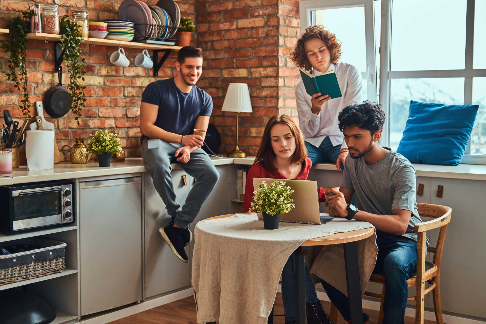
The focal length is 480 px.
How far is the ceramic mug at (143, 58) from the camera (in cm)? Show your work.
Endpoints: (145, 49), (145, 67)
Real span ≈ 13.5 cm
Span in pixels = 67 − 49 = 18 px
Depth = focal length × real span / span in pixels = 480 × 13.5 / 18 = 360.0 cm
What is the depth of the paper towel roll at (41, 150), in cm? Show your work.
Endpoints: (39, 130), (39, 169)
Real span ≈ 22.0 cm
Span in pixels = 169 − 130 = 39 px
Depth = focal length × real span / span in pixels = 480 × 22.0 / 39 = 270.8 cm
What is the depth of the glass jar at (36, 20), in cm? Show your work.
Endpoints: (36, 4), (36, 32)
Real span ≈ 16.3 cm
Span in pixels = 32 − 4 = 28 px
Depth = focal length × real span / span in pixels = 480 × 16.3 / 28 = 279.4 cm
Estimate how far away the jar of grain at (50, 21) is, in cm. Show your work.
Endpoints: (50, 4), (51, 33)
Real span ≈ 17.5 cm
Span in pixels = √((51 − 50)² + (33 − 4)²) = 29 px
Depth = focal length × real span / span in pixels = 480 × 17.5 / 29 = 289.7 cm
